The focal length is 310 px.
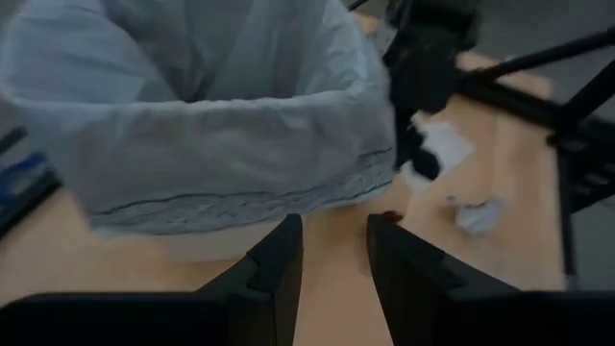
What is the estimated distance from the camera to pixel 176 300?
35 mm

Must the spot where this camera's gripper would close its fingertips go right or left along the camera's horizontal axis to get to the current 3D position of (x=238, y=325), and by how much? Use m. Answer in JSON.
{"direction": "left", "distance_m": 0.019}

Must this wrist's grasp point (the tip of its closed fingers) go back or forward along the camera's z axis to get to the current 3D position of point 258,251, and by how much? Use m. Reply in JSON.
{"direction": "back", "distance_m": 0.033}

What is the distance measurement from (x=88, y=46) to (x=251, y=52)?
0.454ft

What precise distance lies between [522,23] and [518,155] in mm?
2626

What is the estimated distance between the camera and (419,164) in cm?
40.2

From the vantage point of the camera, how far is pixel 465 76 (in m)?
0.666

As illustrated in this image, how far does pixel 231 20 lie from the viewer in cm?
29.1

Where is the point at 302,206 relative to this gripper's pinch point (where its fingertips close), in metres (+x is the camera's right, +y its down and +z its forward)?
(-0.016, 0.006, 0.151)

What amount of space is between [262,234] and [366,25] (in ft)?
2.096

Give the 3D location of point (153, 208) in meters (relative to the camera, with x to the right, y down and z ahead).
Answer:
(-0.116, 0.024, 0.229)

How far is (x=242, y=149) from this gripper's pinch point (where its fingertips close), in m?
0.106

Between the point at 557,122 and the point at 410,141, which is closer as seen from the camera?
the point at 410,141

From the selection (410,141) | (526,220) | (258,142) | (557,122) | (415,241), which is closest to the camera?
(415,241)

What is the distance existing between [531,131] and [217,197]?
679 millimetres

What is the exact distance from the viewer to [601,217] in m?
1.517

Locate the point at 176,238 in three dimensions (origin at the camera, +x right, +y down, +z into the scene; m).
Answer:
(-0.138, 0.065, 0.321)

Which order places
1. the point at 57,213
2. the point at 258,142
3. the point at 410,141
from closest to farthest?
the point at 258,142
the point at 410,141
the point at 57,213

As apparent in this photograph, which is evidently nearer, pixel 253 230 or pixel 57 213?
pixel 253 230

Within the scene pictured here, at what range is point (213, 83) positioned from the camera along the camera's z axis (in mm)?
335

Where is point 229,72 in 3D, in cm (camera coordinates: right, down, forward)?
(-8.4, -10.8, 32.5)

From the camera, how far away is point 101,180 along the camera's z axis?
189mm

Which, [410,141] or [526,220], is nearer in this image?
[410,141]

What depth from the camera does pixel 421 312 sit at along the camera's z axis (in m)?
0.068

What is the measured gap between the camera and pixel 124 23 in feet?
0.903

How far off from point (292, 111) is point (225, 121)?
0.039m

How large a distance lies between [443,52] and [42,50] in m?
0.308
